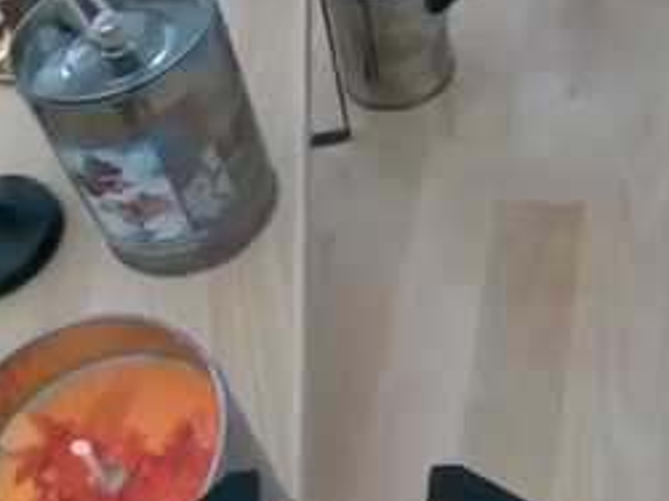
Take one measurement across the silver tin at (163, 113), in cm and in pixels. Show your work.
Real span ≈ 7.0 cm
Endpoints: (62, 164), (241, 75)
Span in the image = √((241 - 62)² + (164 - 75)²) = 200 px
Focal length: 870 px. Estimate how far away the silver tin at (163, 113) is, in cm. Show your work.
Distance = focal length × real span / span in the image = 870 × 7.0 / 200 = 30.4 cm
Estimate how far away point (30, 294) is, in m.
0.36
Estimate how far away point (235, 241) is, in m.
0.34
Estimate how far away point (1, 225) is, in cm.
36.9
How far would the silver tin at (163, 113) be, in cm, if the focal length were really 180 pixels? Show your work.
Distance = focal length × real span / span in the image = 180 × 7.0 / 200 = 6.3 cm
